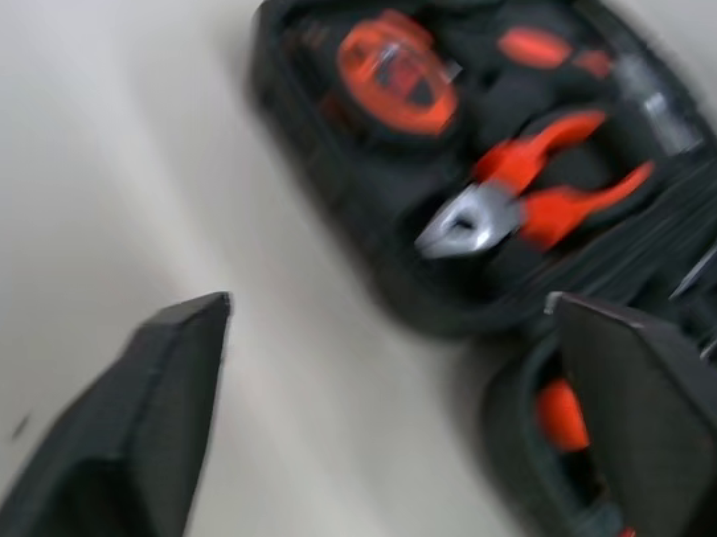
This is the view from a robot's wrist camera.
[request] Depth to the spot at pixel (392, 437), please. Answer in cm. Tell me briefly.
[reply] The spot at pixel (392, 437) sits 14.3 cm from the camera.
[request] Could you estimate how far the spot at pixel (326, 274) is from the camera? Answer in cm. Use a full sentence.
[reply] The spot at pixel (326, 274) is at a depth of 16.1 cm.
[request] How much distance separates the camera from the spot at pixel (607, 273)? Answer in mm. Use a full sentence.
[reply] Relative to the camera, the spot at pixel (607, 273) sits at a depth of 194 mm.
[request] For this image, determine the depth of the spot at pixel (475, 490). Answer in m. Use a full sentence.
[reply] Measured from the camera, the spot at pixel (475, 490) is 0.146 m away.
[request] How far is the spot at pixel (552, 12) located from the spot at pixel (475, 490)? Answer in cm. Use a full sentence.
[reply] Measured in 3D, the distance from the spot at pixel (552, 12) to the spot at pixel (475, 490) is 23.9 cm.
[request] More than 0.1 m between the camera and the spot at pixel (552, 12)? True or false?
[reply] True
